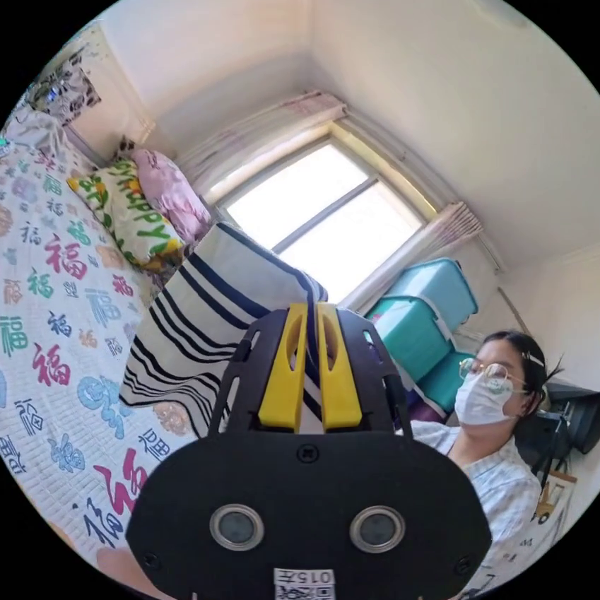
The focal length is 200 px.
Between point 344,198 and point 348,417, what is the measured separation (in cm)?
197.2

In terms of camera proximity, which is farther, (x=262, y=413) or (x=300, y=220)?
(x=300, y=220)

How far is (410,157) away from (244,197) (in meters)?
1.727

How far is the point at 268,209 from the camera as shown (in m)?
1.693

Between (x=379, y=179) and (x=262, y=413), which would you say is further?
(x=379, y=179)

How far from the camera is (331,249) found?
166.2cm

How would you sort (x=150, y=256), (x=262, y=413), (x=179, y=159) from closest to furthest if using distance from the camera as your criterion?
(x=262, y=413) → (x=150, y=256) → (x=179, y=159)

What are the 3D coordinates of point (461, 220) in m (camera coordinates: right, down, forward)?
(1.528, -0.762, 1.413)

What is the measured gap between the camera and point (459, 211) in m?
1.404

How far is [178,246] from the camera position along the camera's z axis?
1042 millimetres

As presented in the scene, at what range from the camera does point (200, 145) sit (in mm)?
1396

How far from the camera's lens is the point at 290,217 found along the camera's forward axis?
1694 millimetres

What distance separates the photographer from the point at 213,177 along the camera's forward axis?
141.1 cm

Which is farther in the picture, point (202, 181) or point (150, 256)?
point (202, 181)

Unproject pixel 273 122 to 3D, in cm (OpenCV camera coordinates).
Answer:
(-29.0, -172.5, 147.1)

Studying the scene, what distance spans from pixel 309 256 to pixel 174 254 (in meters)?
1.036

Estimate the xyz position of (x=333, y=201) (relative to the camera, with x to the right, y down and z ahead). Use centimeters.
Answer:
(30.7, -94.6, 174.3)

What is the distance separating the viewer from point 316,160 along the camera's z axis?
5.912ft

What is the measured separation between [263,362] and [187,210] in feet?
4.627

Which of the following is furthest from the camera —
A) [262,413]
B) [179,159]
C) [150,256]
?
[179,159]

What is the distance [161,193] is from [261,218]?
2.987ft

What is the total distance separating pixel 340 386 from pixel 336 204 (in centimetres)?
190.4

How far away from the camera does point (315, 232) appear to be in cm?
167.9
